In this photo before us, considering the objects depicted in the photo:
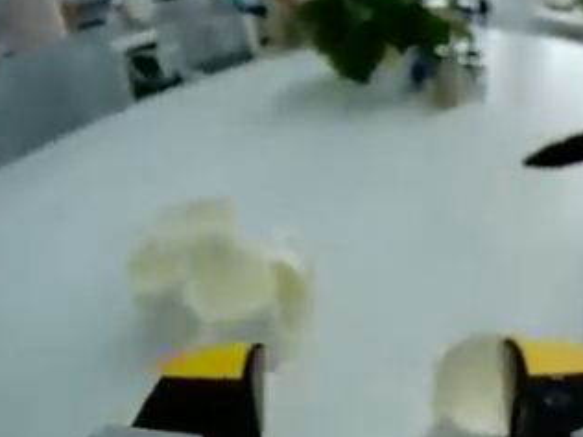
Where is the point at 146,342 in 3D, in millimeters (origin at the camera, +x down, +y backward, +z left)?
(124, -365, 150)

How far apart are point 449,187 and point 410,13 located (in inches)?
15.60

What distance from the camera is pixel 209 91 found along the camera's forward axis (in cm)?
106.0

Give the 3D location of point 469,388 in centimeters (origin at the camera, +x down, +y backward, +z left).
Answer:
(9.6, -18.6, -9.2)

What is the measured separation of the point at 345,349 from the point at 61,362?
298 mm

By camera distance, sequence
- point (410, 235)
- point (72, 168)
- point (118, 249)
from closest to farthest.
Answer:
point (410, 235)
point (118, 249)
point (72, 168)

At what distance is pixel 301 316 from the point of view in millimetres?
372

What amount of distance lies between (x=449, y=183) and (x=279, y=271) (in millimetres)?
308

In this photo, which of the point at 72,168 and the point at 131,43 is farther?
the point at 131,43

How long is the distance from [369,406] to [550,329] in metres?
0.181

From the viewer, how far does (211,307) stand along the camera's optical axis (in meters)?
0.288

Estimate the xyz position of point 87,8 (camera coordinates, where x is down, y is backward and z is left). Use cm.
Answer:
(-244.4, -392.1, 270.1)

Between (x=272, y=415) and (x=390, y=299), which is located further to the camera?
(x=390, y=299)

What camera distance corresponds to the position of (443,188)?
511 mm

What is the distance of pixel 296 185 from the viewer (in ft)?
1.874

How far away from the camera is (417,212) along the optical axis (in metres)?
0.477

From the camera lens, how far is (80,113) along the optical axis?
988 mm

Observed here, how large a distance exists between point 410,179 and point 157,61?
249.4 cm

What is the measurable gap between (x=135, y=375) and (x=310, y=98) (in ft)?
2.391

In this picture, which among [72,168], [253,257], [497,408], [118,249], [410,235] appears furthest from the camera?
[72,168]

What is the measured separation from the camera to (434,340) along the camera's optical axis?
0.321 m

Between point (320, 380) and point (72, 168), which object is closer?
point (320, 380)

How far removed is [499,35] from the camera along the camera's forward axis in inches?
57.36
